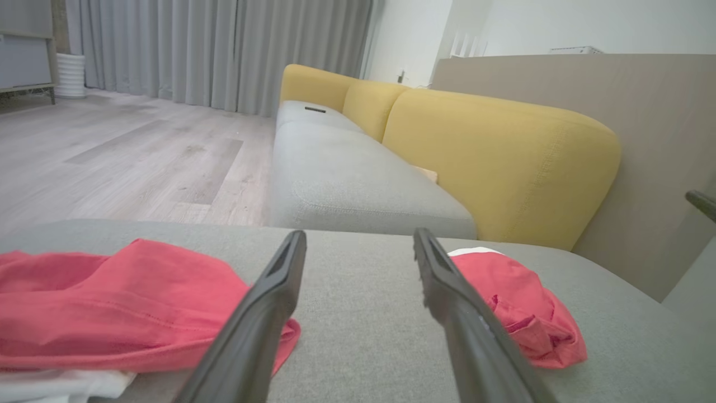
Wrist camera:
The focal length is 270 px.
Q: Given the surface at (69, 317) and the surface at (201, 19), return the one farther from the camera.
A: The surface at (201, 19)
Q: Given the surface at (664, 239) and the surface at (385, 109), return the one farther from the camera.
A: The surface at (385, 109)
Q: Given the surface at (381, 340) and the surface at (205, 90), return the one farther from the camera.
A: The surface at (205, 90)
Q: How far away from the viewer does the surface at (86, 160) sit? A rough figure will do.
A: 4 ft
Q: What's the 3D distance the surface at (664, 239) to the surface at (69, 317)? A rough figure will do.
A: 4 ft
